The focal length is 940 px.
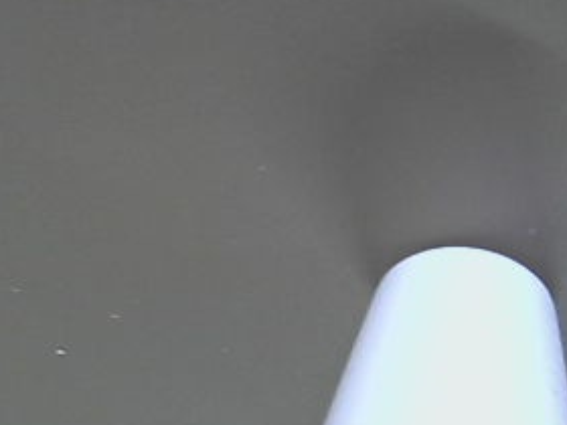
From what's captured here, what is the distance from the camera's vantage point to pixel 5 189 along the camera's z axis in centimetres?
32.0

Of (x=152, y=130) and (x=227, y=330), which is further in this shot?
(x=227, y=330)

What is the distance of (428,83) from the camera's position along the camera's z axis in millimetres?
257

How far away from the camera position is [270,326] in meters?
0.339

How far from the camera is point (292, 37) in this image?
0.256m

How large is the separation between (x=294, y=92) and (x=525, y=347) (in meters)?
0.094

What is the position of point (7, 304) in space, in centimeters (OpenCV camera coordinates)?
(-10.7, 3.6, 36.4)

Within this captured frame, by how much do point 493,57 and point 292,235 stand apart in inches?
3.62

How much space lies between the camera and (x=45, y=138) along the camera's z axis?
300mm

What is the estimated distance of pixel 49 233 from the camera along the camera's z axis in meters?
0.330

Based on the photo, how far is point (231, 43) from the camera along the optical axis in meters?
0.261

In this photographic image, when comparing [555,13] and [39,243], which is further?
[39,243]

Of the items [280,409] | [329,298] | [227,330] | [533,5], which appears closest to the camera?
[533,5]

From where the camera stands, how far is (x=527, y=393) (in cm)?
24.3

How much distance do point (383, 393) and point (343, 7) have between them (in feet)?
0.331

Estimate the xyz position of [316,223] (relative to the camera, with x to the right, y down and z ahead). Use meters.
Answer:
(0.011, 0.003, 0.300)

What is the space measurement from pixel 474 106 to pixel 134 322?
0.161m

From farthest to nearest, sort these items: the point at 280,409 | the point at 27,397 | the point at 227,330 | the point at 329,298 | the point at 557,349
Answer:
1. the point at 27,397
2. the point at 280,409
3. the point at 227,330
4. the point at 329,298
5. the point at 557,349

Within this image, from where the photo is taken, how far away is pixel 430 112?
0.263 m

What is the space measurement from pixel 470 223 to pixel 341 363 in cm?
8.5

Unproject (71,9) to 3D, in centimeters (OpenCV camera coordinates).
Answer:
(-6.0, -5.8, 26.4)

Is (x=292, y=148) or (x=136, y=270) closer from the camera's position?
(x=292, y=148)

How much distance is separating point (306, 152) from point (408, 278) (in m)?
0.049
